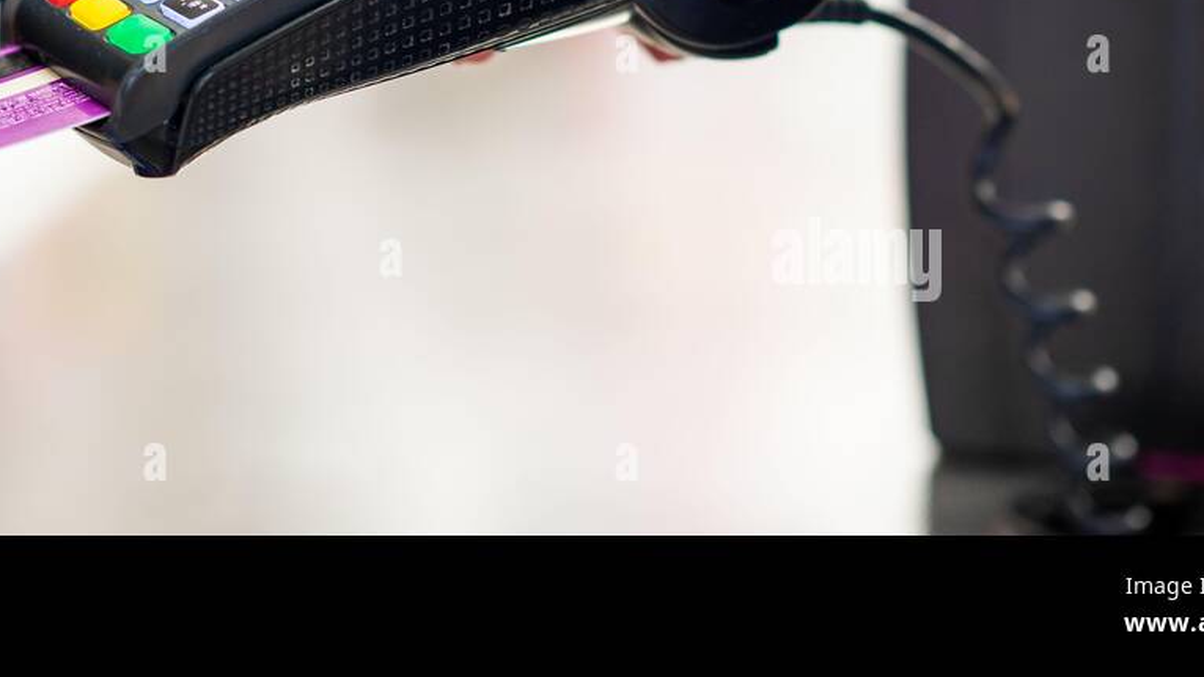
The actual distance between the black coiled cable at (x=1013, y=264) and the black device box at (x=1094, y=151) is close to 3.6 cm.
